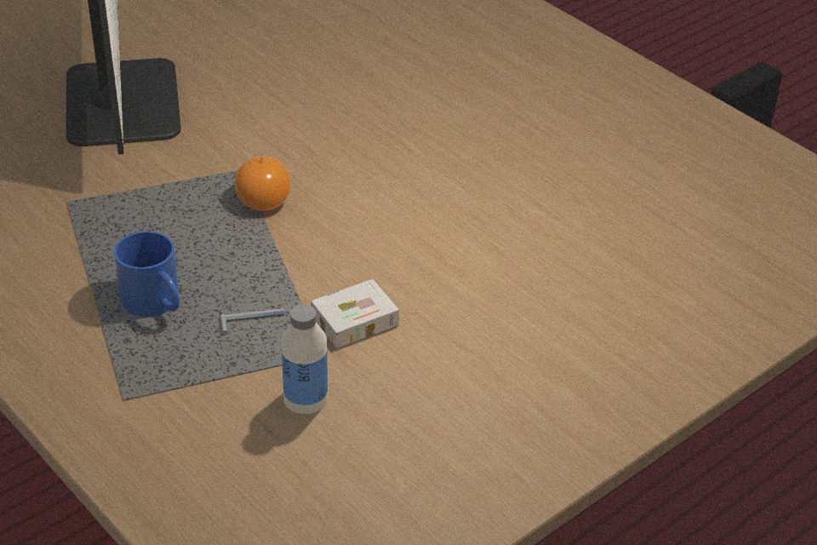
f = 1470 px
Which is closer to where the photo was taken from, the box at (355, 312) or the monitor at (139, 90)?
The box is in front.

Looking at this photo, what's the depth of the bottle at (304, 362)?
It's about 5.6 ft away.

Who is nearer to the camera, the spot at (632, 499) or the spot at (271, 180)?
That's the spot at (271, 180).

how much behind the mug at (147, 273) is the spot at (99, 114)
That's about 1.2 ft.

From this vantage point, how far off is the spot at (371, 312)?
I'd estimate 6.1 ft.

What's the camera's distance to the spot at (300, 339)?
Depth: 5.6 ft.

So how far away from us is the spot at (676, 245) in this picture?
It's roughly 6.6 ft from the lens.

